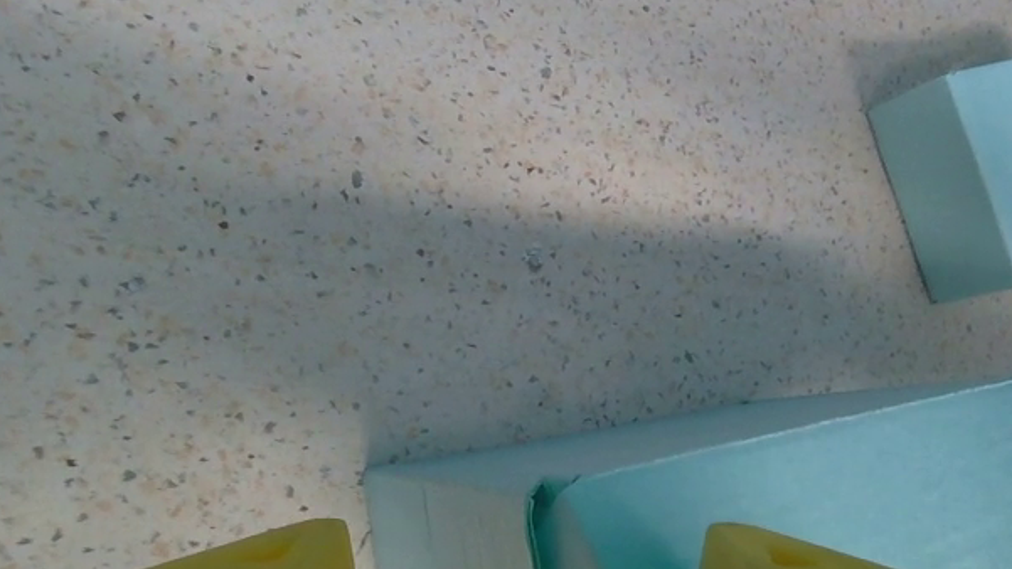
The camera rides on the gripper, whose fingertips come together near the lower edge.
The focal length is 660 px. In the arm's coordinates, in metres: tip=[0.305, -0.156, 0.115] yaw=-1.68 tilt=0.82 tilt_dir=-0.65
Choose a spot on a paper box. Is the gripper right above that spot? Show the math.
Paper box: at (967, 140)
Spot straight below the gripper: (480, 542)
Error right in the picture ≈ 0.253 m
Error up in the picture ≈ 0.151 m
Picture right, in the arm's axes = (cos(yaw), sin(yaw)) = (cos(-1.68), sin(-1.68)) = (-0.109, -0.994)
Picture up, in the arm's axes = (-sin(yaw), cos(yaw)) = (0.994, -0.109)
Move = error right × picture right + error up × picture up = 0.253 × (-0.109, -0.994) + 0.151 × (0.994, -0.109) = (0.123, -0.268) m
New position = tip + move = (0.305, -0.156) + (0.123, -0.268) = (0.428, -0.424) m
Length of the move = √(0.123² + (-0.268)²) = 0.295 m
Lined up (within 0.02 m)? 0.295 ≥ 0.02, so no
